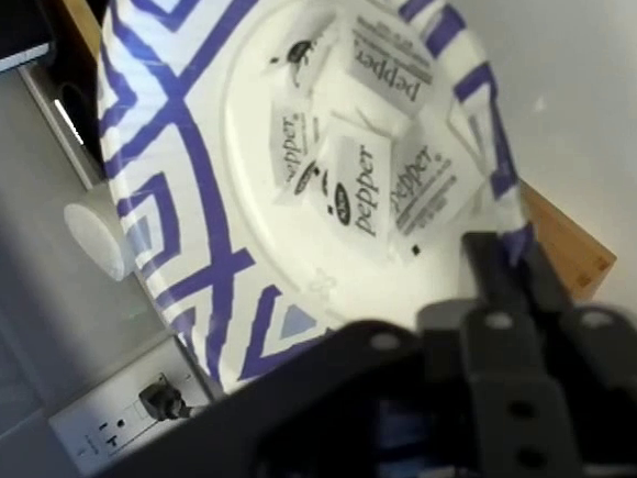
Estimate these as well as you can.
Of the spot at pixel (587, 186) and the spot at pixel (283, 29), the more distant from the viewpoint is the spot at pixel (587, 186).
Of the spot at pixel (476, 380) and the spot at pixel (524, 47), the more distant from the viewpoint is the spot at pixel (524, 47).
Of the spot at pixel (492, 442) and the spot at pixel (234, 176), the more distant from the viewpoint is the spot at pixel (234, 176).
The spot at pixel (294, 53) has a depth from the camera of 19.8 cm.
The real-world distance between the spot at pixel (476, 380) and the spot at pixel (492, 442) is approximately 1.3 cm.
The distance of the spot at pixel (524, 47) from the spot at pixel (587, 186) is about 9.3 cm.
